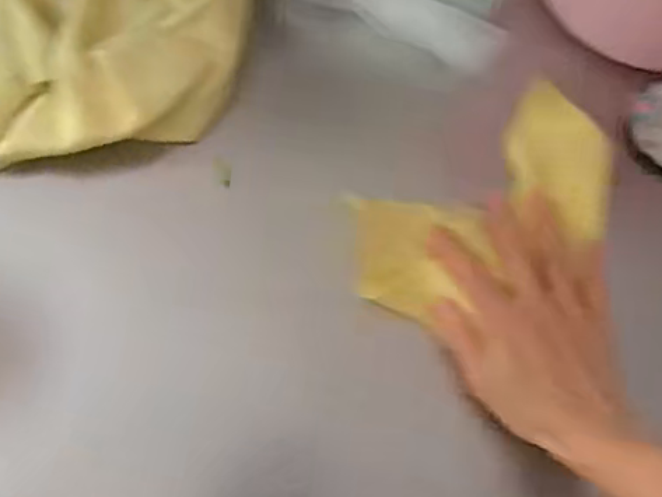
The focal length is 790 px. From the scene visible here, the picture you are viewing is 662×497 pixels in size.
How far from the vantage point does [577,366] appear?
0.489 meters

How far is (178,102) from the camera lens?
53.5cm

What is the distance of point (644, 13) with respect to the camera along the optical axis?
0.585 metres

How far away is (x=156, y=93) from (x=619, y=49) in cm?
33.5

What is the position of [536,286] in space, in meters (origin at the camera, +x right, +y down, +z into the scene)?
(0.127, 0.024, 0.525)

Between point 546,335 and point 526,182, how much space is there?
11.2 cm

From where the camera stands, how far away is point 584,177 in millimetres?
559

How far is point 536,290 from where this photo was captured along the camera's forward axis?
524mm

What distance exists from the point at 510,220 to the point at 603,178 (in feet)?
0.234

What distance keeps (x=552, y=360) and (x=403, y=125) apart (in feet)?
0.959

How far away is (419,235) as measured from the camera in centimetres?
55.5

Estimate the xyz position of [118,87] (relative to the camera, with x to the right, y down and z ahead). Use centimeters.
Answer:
(-14.7, -11.1, 52.4)

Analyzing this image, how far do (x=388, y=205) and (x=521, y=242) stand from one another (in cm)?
9.0

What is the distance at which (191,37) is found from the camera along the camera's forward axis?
1.759 feet

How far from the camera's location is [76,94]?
0.527m

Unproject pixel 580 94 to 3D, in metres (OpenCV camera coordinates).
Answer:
(0.183, -0.117, 0.624)

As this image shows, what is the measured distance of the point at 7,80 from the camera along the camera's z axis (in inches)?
21.12

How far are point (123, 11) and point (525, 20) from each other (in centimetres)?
30.4
